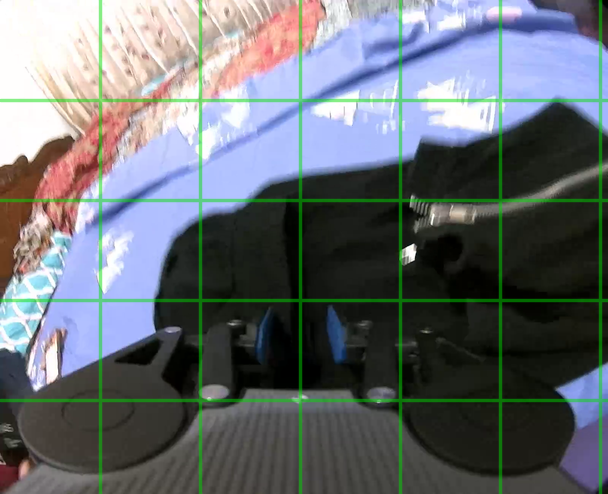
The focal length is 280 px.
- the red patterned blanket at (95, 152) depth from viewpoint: 0.839 metres.
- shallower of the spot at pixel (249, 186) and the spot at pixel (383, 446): The spot at pixel (383, 446).
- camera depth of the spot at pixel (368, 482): 0.032 metres.
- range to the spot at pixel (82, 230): 0.730 metres.
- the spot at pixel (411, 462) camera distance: 0.035 metres.
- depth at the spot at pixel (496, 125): 0.219 metres.
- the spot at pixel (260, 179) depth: 0.374 metres.
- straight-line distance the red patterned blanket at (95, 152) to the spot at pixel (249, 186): 0.884 metres.
